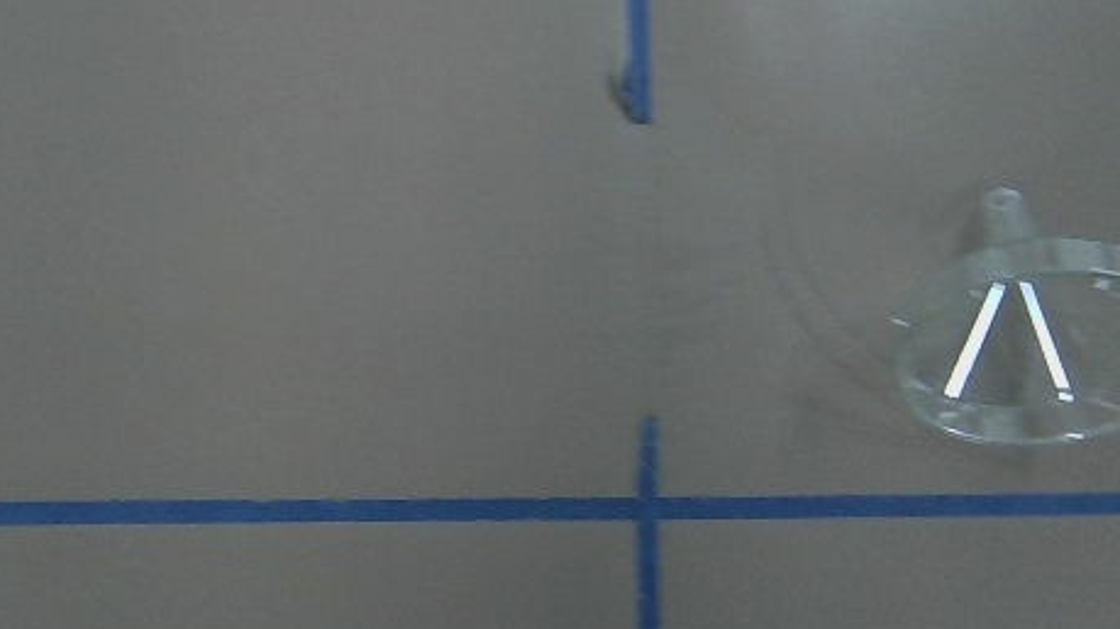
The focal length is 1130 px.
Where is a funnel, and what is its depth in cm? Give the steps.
Location: (1040, 342)
Opposite edges: (991, 442), (1092, 241)
Span in pixels = √((1092 − 991)² + (442 − 241)²) = 225 px
True span ≈ 10.5 cm
Distance from the camera = focal length × true span ÷ span in pixels = 1130 × 10.5 ÷ 225 = 52.7 cm
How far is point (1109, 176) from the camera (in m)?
0.536
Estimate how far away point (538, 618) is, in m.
0.482
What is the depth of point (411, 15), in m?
0.528
